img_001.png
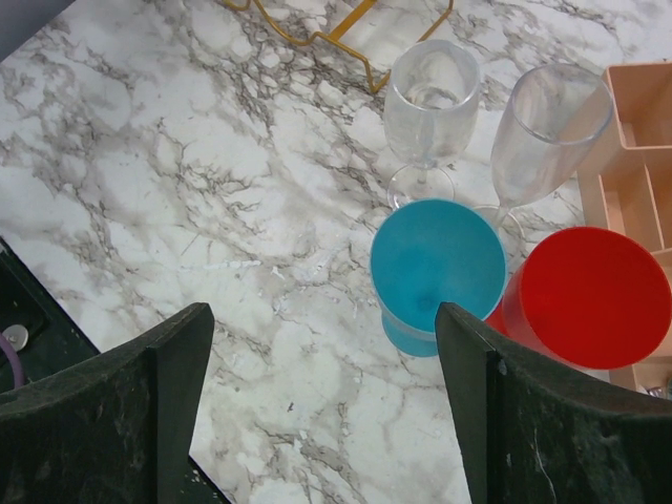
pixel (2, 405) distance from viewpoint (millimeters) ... 72
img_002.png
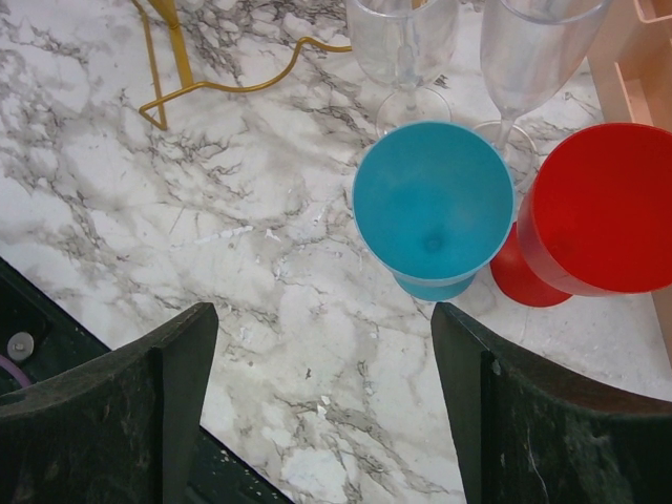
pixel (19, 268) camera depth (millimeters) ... 475
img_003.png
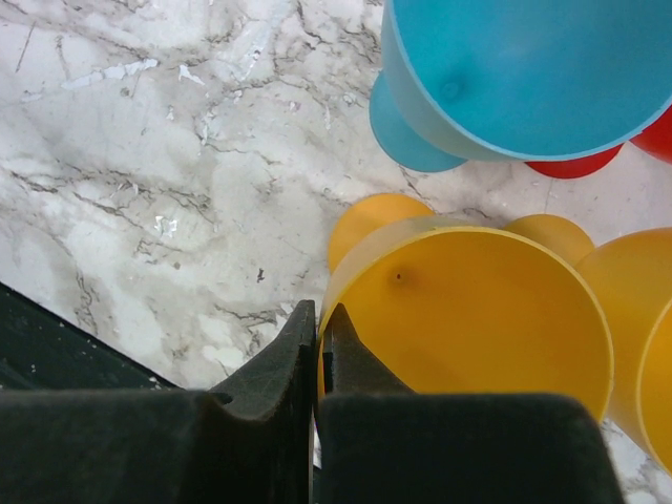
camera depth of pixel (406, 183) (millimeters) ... 281
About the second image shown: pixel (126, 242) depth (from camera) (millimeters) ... 454
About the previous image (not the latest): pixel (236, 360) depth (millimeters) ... 407
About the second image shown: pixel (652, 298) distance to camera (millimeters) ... 345
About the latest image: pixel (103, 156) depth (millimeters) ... 283
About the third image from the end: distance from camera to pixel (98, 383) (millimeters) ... 83
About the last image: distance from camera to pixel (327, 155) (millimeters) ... 279
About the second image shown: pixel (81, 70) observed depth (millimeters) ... 508
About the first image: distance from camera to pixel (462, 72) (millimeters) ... 303
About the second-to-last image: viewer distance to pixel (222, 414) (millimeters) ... 401
